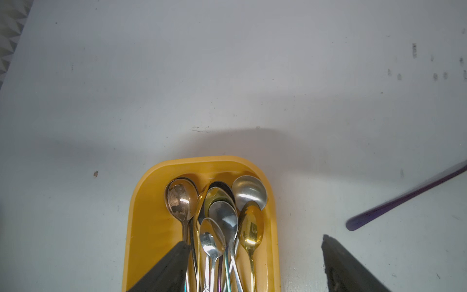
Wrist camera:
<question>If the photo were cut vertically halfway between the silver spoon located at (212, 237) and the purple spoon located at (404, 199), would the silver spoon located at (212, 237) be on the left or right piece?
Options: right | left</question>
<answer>left</answer>
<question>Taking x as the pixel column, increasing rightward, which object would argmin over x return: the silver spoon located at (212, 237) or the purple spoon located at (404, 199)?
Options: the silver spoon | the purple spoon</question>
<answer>the silver spoon</answer>
